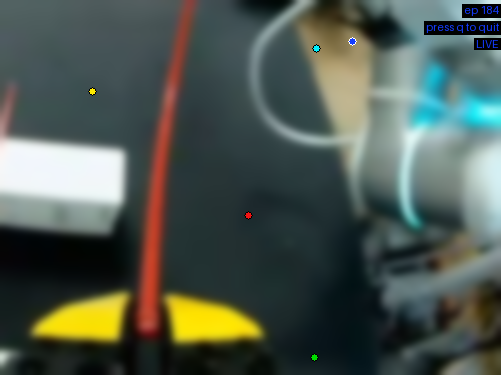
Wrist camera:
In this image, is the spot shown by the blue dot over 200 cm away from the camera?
yes

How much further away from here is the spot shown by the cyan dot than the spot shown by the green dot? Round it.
approximately 168 cm

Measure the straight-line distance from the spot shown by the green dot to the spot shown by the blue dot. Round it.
approximately 232 cm

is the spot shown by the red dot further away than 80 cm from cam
no

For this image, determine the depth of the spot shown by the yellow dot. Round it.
approximately 53 cm

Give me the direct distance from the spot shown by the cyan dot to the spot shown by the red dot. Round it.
approximately 188 cm

